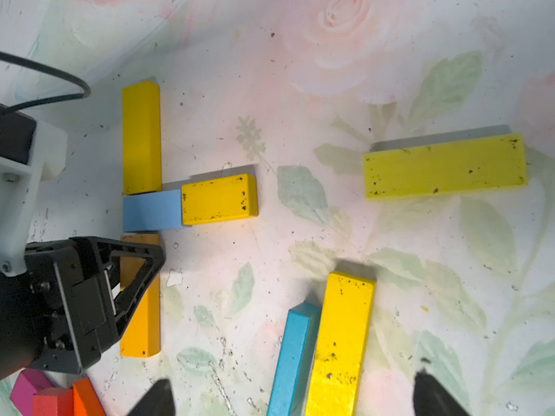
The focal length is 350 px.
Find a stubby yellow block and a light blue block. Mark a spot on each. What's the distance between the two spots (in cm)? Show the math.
Stubby yellow block: at (347, 304), depth ≈ 22.1 cm
Light blue block: at (151, 211), depth ≈ 28.4 cm
Difference across the image ≈ 15.6 cm
Depth difference = 28.4 − 22.1 = 6.3 cm
Straight-line distance = √(difference across the image² + depth difference²) = √(15.6² + 6.3²) = 16.8 cm
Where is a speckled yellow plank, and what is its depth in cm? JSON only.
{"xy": [216, 200], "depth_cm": 26.2}
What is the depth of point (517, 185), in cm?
19.6
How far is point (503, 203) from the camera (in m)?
0.208
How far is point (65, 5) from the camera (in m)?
0.378
